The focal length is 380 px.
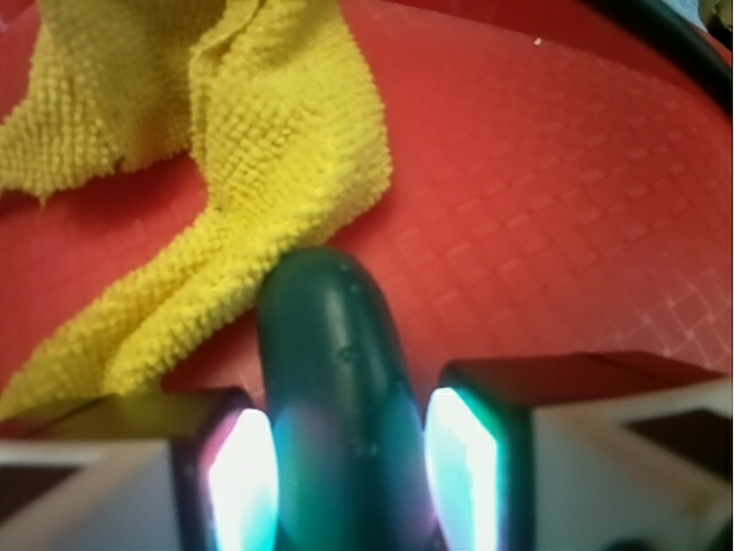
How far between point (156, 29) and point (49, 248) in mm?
57

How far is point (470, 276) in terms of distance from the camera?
84mm

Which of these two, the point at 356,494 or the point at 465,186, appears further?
the point at 465,186

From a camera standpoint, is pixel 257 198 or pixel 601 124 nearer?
pixel 257 198

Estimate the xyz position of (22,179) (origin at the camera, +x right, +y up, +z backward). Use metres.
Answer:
(-0.063, 0.020, -0.068)

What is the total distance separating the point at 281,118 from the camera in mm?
63

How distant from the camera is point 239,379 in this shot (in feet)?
0.249

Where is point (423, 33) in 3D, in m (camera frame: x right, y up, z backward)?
(0.022, 0.073, -0.108)

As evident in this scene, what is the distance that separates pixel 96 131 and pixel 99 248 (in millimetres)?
29

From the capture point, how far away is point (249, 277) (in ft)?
0.203

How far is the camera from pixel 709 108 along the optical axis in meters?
0.100

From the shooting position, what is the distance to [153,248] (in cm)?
8.6

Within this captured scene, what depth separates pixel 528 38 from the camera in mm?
108

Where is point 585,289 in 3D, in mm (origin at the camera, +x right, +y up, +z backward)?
(53, -2, -83)

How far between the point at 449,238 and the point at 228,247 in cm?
4.9

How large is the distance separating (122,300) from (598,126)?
0.391 feet

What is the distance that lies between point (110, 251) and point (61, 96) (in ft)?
0.116

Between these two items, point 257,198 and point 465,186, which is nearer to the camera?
point 257,198

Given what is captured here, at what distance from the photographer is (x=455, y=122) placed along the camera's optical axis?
0.097 m

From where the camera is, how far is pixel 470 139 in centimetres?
9.6

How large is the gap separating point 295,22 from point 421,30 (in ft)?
0.199
